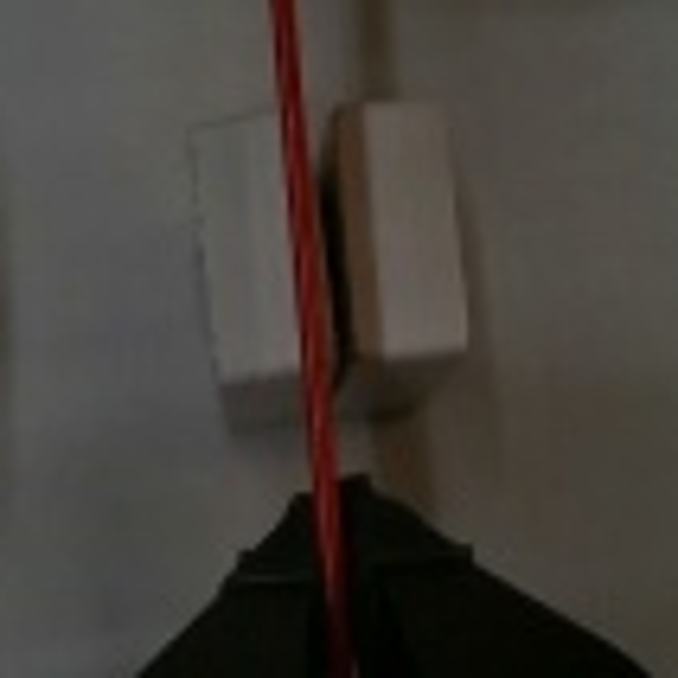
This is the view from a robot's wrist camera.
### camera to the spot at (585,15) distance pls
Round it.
0.23 meters.

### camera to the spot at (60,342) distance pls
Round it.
0.20 meters.

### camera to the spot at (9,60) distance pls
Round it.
0.21 meters.

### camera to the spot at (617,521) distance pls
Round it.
0.21 meters.

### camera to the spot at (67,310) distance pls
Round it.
0.20 meters.

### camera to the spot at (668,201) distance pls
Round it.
0.23 meters.

